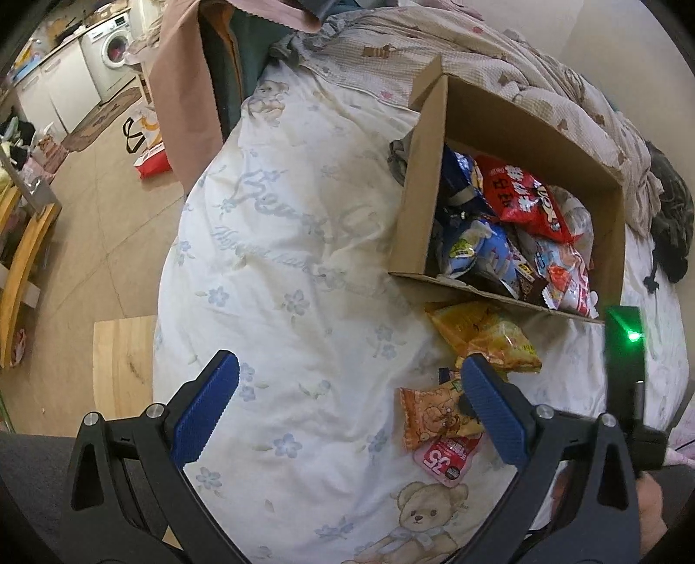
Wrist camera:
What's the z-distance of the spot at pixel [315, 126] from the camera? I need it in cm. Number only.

35

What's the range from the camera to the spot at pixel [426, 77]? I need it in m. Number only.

0.22

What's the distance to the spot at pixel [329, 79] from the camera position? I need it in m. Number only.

0.41

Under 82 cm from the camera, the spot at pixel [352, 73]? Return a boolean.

true

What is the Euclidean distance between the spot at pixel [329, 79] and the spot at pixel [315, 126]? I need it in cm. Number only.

17

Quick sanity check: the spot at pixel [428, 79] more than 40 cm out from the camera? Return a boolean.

false

